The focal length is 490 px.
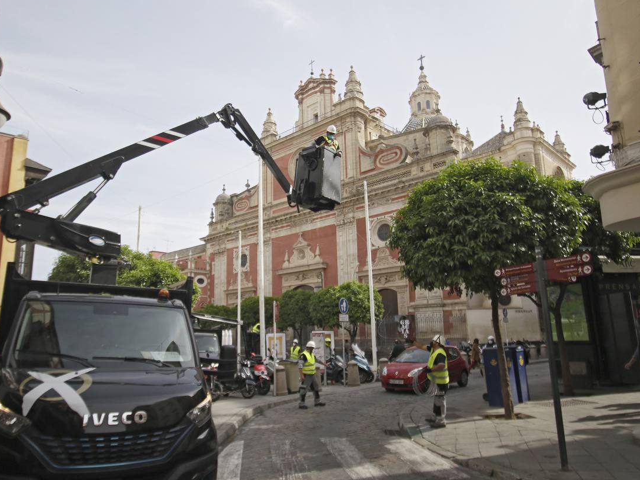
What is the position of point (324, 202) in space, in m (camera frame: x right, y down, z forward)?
(0.05, -0.52, 6.59)

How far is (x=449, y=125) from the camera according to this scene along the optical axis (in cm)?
3303

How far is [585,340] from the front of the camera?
14.1 meters

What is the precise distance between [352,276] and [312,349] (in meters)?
22.1

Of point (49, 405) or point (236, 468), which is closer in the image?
point (49, 405)

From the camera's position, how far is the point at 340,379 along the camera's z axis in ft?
64.4

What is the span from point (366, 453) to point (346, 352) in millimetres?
25209

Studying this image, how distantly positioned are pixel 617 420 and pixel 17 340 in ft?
30.8

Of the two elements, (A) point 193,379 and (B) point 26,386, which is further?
(A) point 193,379

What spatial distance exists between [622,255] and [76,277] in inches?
1320

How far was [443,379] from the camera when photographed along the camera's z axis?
870cm

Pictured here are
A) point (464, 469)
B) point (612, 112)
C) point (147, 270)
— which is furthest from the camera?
point (147, 270)

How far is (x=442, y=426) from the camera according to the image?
8721mm

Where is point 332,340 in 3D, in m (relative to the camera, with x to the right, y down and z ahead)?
(0.55, 4.57, 22.24)

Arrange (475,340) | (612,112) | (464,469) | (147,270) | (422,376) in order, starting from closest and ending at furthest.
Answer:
1. (464,469)
2. (612,112)
3. (422,376)
4. (475,340)
5. (147,270)

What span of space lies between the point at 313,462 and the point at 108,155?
533 cm

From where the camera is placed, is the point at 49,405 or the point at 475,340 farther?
the point at 475,340

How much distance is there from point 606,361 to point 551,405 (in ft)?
14.1

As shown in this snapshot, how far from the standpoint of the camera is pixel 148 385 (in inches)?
152

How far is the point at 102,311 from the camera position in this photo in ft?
15.1

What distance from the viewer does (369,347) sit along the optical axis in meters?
32.2

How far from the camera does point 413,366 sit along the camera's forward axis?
1523cm

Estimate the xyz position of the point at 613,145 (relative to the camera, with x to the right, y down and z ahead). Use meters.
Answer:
(4.65, -1.50, 7.94)
